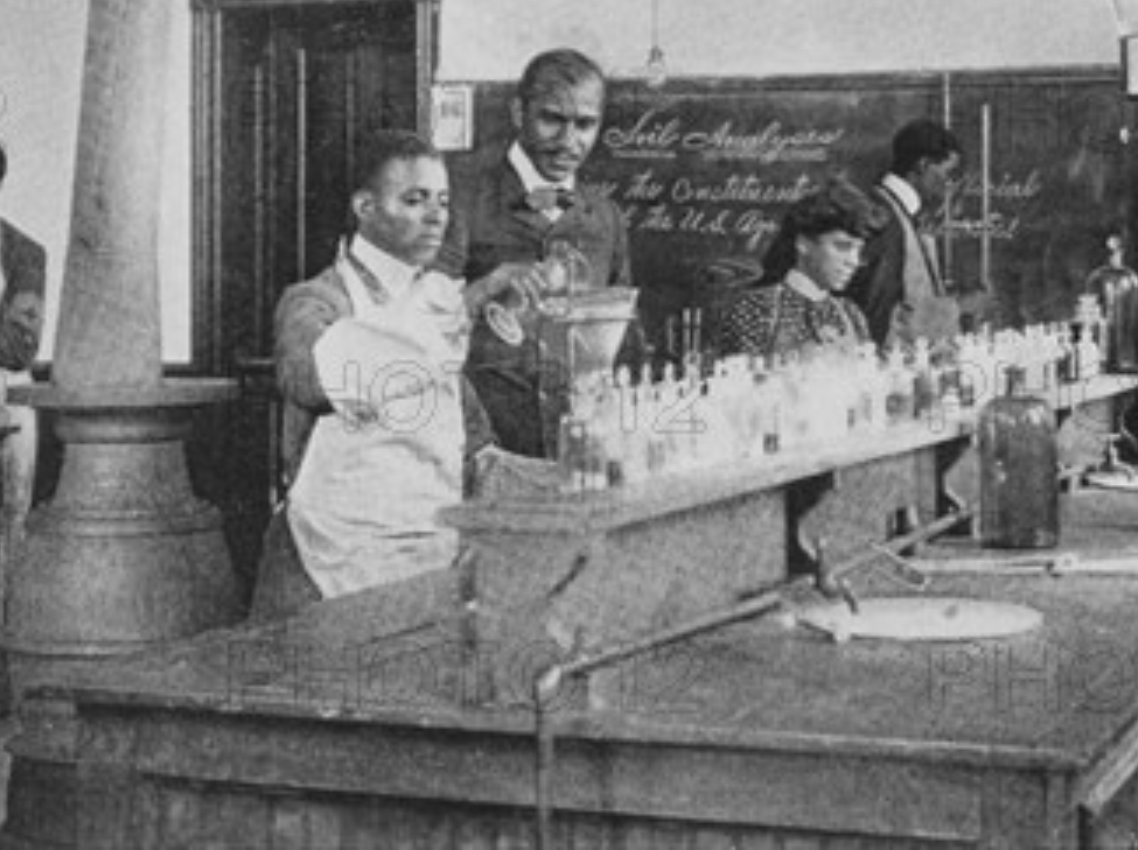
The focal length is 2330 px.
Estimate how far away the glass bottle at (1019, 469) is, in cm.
441.8
